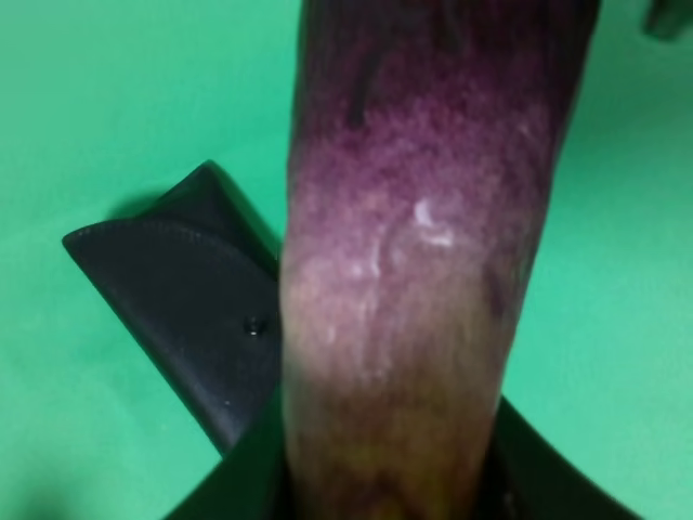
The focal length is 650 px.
How far back from the lens is the point at x=174, y=302 (cm)? Roughly is fine. Write numbers in words.
Answer:
seventeen centimetres
What is the distance between the camera and the eggplant at pixel x=401, y=272 (cm)? Roughly is fine. Write numbers in words.
Answer:
seven centimetres
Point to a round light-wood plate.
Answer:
not in frame
Say which is nearer to the lens: the point at x=428, y=365 or the point at x=599, y=244.
Answer:
the point at x=428, y=365
